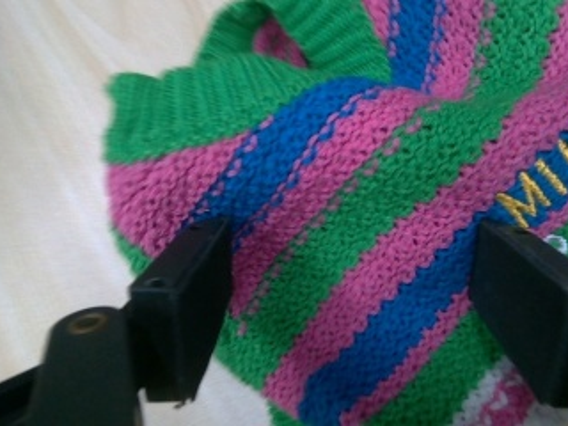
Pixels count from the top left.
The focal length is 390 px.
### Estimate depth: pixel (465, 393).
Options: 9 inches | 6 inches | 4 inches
4 inches

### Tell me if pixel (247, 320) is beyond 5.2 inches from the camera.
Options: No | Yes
No

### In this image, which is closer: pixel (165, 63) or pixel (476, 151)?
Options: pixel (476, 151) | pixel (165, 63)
pixel (476, 151)

